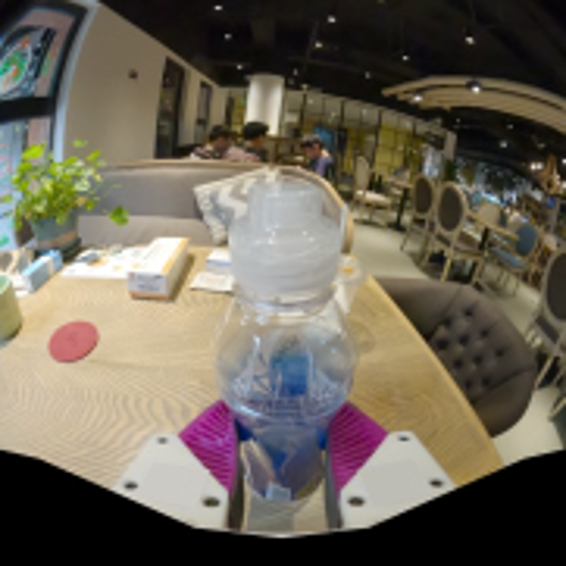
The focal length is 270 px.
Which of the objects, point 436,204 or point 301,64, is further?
point 301,64

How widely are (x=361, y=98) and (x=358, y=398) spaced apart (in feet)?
21.686

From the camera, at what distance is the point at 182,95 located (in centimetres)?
370.0

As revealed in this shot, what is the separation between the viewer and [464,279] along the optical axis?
8.989ft

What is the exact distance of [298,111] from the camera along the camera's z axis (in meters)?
5.435

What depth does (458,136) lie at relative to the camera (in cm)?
517.5

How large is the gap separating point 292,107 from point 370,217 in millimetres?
3375

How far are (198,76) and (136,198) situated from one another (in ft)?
13.807

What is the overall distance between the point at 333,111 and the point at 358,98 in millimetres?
711

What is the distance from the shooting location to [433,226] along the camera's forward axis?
8.750 ft

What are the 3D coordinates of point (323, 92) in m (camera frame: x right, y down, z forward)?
(0.903, -4.269, 4.949)

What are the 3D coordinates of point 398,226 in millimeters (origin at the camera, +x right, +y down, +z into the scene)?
(1917, -943, 4192)

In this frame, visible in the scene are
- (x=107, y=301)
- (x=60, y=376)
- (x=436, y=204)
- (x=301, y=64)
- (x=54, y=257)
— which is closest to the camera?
(x=60, y=376)

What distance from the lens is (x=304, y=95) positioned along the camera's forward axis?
17.030 ft

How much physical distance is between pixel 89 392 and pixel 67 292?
0.870 ft

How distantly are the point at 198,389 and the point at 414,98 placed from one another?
6405mm

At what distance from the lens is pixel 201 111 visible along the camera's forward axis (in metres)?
4.852

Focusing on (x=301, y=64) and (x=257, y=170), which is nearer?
(x=257, y=170)

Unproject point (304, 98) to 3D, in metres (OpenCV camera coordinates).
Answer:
(0.503, -4.275, 5.249)

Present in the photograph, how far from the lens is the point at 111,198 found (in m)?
1.358

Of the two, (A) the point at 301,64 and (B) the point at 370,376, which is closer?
(B) the point at 370,376

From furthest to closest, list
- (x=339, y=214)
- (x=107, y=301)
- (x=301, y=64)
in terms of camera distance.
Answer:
(x=301, y=64)
(x=339, y=214)
(x=107, y=301)

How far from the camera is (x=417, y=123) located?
18.054 ft
